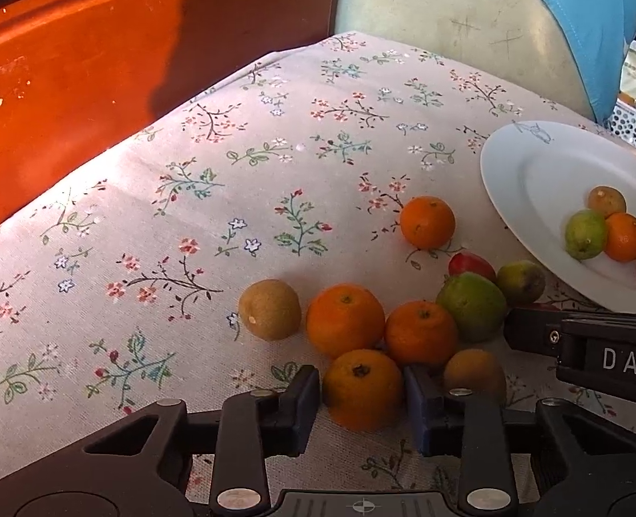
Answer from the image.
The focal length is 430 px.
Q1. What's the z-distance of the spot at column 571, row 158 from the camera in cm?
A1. 29.8

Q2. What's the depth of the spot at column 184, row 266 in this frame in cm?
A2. 21.4

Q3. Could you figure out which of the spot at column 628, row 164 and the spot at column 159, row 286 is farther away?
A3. spot at column 628, row 164

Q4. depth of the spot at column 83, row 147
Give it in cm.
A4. 27.3

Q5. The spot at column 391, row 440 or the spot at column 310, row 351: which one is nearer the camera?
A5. spot at column 391, row 440

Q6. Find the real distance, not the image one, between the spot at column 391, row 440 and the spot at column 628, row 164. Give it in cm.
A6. 31.6

